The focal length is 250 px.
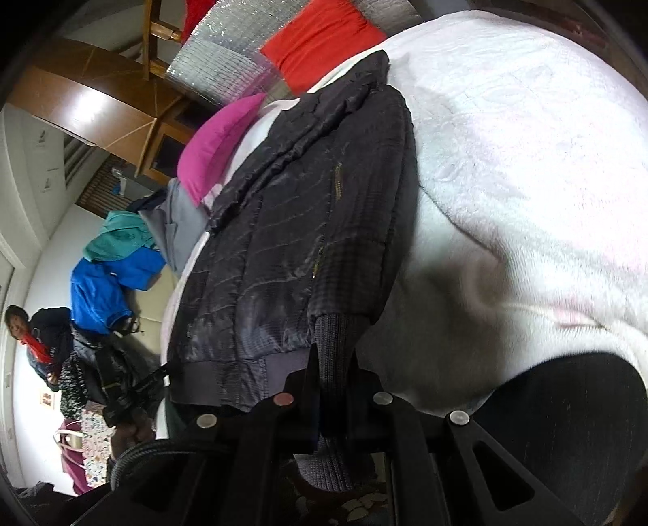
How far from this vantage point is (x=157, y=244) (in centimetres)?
81.5

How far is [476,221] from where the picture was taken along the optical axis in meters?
0.136

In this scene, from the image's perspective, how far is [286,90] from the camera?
0.860m

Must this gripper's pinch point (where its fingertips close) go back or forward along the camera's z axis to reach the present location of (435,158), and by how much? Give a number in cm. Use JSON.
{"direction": "forward", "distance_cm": 4.9}

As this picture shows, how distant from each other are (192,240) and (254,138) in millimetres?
414

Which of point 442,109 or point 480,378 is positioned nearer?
point 480,378

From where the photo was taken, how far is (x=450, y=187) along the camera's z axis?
15.9cm

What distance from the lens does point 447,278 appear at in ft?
0.462

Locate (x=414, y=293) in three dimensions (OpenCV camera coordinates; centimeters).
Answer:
(5.6, 0.6, 15.5)

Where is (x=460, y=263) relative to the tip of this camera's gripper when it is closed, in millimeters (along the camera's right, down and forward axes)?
(80, -49, 9)

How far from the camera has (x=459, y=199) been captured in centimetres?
15.1

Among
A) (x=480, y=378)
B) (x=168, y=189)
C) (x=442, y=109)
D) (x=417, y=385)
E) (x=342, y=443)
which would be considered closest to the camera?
(x=342, y=443)

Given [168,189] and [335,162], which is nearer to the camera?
[335,162]

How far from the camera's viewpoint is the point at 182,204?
31.36 inches

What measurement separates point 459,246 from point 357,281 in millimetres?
80

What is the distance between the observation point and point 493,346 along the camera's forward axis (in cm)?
10.7

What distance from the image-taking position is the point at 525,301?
10.1 cm

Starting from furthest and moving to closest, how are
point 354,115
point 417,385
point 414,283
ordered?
point 354,115, point 414,283, point 417,385

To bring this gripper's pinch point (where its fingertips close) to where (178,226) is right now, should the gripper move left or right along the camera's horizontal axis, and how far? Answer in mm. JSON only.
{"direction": "left", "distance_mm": 564}

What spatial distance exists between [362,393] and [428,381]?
0.066 m

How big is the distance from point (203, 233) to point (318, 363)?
0.825 m

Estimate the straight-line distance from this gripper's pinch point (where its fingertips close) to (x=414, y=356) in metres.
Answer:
0.053

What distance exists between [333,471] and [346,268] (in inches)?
3.60

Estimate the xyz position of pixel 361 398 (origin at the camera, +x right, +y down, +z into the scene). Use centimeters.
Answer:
(1.2, 4.0, 8.1)

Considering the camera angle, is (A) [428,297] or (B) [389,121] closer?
(A) [428,297]

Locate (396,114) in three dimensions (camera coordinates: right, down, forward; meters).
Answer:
(0.065, -0.162, 0.191)

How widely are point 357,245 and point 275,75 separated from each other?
113.0cm
